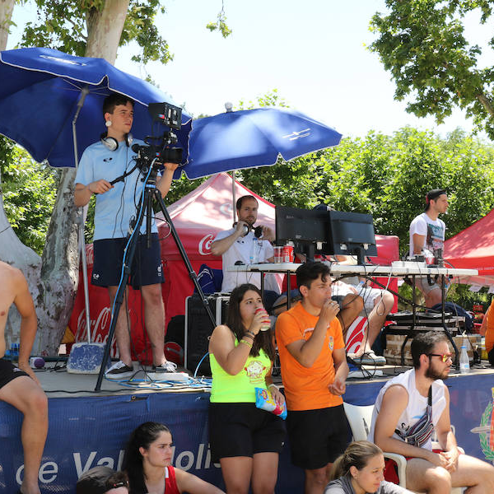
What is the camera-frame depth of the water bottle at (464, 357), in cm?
587.5
